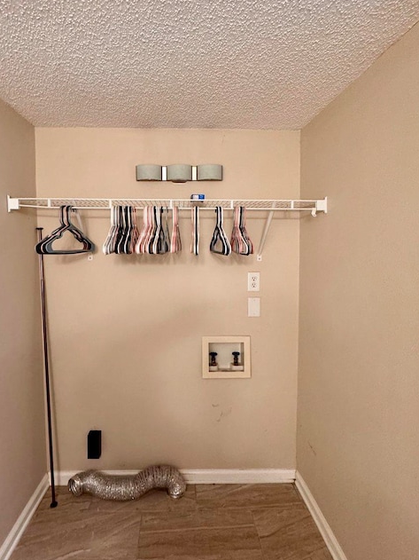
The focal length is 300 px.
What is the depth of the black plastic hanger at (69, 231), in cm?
170.9
